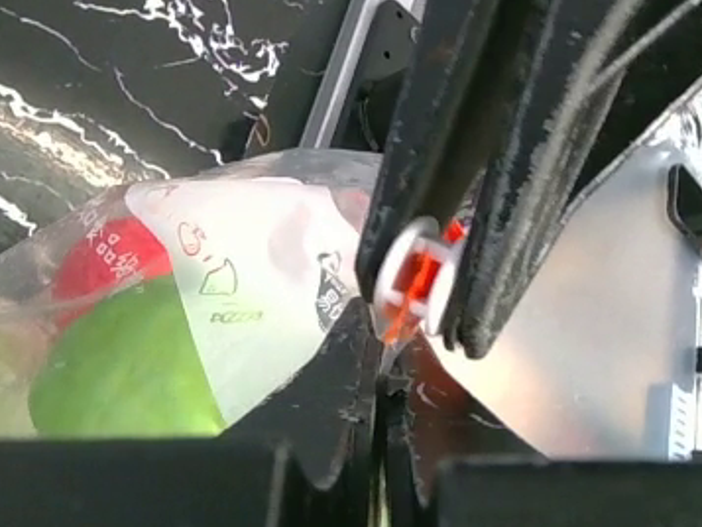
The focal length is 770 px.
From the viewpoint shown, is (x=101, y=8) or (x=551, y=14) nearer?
(x=551, y=14)

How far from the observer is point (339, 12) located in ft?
1.759

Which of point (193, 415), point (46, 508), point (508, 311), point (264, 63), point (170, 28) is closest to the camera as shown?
point (46, 508)

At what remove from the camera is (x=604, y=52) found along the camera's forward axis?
0.300 ft

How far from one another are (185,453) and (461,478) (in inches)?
0.48

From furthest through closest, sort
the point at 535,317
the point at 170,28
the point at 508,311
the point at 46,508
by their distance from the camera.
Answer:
the point at 535,317 > the point at 170,28 > the point at 508,311 > the point at 46,508

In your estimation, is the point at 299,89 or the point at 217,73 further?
the point at 299,89

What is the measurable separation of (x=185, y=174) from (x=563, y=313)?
35.6cm

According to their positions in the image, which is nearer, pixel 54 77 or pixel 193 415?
pixel 193 415

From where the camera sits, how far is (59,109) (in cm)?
39.1

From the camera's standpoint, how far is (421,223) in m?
0.103

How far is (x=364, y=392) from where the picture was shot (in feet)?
0.317

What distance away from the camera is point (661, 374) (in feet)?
2.410

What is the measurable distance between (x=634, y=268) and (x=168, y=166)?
0.490 m

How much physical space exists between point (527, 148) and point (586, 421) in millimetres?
592

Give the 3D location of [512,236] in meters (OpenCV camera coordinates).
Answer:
(0.021, -0.003, 0.097)

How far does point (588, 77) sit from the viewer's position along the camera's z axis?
0.092 meters

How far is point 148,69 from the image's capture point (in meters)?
0.428

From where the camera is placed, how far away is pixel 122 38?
420 mm

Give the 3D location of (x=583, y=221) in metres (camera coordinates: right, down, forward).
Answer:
(0.211, -0.039, 0.686)

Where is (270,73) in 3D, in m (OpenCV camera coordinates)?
(-0.051, -0.120, 0.483)

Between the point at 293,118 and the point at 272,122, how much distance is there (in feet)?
0.064

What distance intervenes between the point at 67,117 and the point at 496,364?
344mm
